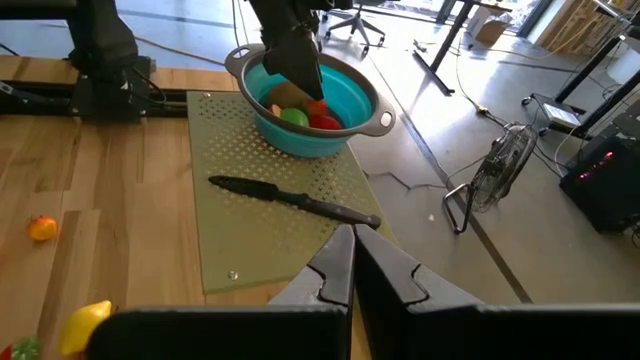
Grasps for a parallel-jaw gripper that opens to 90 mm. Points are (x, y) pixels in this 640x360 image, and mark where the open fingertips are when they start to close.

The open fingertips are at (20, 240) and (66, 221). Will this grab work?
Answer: Yes

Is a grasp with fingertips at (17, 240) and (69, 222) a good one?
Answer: Yes

